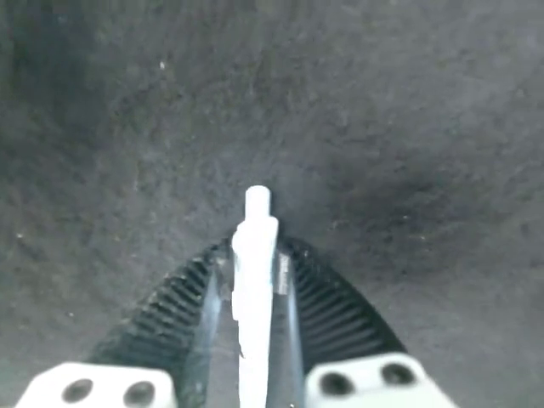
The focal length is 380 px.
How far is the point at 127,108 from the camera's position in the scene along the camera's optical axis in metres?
0.101

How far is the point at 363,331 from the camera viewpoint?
0.092 metres

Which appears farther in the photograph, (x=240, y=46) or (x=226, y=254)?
(x=226, y=254)

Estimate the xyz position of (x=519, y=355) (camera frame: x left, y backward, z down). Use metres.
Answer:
(-0.084, -0.134, 0.053)

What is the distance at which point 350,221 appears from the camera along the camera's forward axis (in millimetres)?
112

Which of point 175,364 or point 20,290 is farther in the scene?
point 20,290

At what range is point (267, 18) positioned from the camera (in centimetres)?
8.3

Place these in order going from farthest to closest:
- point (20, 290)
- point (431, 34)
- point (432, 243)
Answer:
point (20, 290), point (432, 243), point (431, 34)

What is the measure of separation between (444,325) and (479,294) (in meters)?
0.018

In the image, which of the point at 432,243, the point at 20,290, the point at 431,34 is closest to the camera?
the point at 431,34

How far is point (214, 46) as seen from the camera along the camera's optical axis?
8.8 centimetres

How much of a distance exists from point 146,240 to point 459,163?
9.8 centimetres

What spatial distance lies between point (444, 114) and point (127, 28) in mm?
76

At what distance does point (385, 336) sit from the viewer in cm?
9.1

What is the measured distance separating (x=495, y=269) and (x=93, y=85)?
12.4 cm

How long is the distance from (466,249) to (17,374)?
0.219 m

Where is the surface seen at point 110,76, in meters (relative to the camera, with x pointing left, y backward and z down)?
(0.042, -0.097, -0.032)

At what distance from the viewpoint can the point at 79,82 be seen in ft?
0.324

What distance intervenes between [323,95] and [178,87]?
3.6 cm

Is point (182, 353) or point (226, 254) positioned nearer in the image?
point (182, 353)

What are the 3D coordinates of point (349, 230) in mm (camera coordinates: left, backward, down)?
(-21, -114, 8)

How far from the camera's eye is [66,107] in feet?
0.339

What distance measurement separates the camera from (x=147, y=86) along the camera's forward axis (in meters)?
0.097
